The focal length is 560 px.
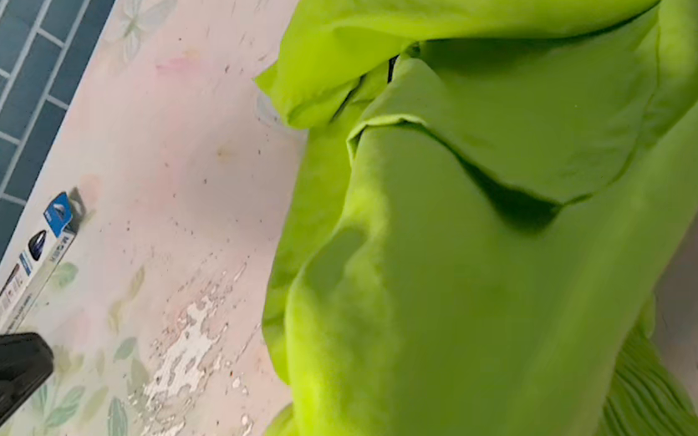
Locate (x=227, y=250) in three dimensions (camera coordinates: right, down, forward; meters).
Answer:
(-0.098, 0.024, 0.454)

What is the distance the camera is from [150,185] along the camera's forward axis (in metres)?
0.530

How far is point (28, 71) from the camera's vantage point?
0.662 m

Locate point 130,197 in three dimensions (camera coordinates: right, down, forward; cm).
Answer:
(-21.1, -1.8, 54.1)

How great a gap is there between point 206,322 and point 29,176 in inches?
15.80

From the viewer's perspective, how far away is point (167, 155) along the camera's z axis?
1.739 ft

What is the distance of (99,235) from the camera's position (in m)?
0.549

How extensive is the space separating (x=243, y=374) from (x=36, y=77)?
0.479 m

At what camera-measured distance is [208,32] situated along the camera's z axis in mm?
553

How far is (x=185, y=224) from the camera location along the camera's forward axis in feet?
1.604

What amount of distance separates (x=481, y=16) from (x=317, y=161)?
6.54 inches

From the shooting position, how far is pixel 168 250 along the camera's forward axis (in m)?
0.490

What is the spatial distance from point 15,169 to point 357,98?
1.655 ft

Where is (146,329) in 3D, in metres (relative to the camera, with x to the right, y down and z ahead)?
(-0.171, 0.088, 0.476)

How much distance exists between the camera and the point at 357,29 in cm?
31.2

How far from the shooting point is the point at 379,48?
321mm

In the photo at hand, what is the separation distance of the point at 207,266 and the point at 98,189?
7.66 inches
